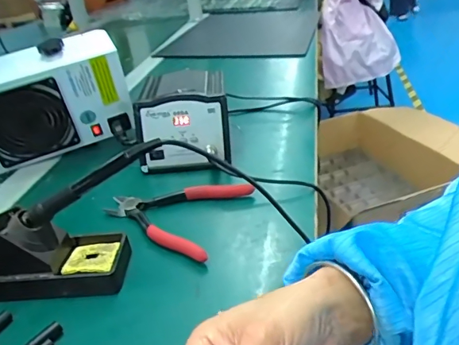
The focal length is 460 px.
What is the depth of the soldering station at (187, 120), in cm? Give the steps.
Opposite edges: (182, 69), (182, 170)
Actual size ~ 15.4 cm
Size in pixels = 170 - 69 = 101 px
Distance from the camera = focal length * actual size / size in pixels = 460 * 15.4 / 101 = 70.1 cm
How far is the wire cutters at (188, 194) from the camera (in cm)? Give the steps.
Opposite edges: (113, 197), (252, 193)
Actual size ~ 16.8 cm
Size in pixels = sqrt((252 - 113)**2 + (197 - 193)**2) = 139 px
Distance from the camera = focal length * actual size / size in pixels = 460 * 16.8 / 139 = 55.6 cm
